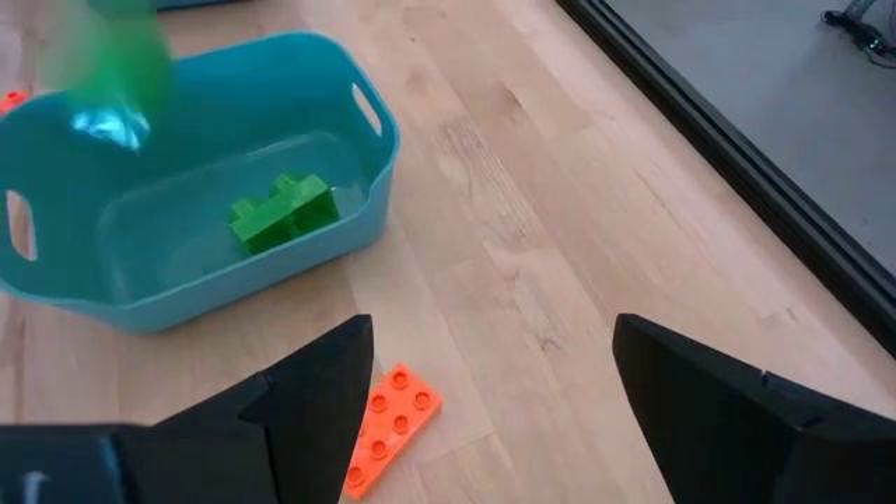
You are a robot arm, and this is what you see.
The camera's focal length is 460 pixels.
Ignoring sideways offset, the orange block at pixel 394,422 is ahead of the fingertips along the gripper's pointing direction by 8.8 cm.
For the TCP to aim directly at the orange block at pixel 394,422, the required in-plane correction is 3.9 cm to the left and 10.3 cm down.
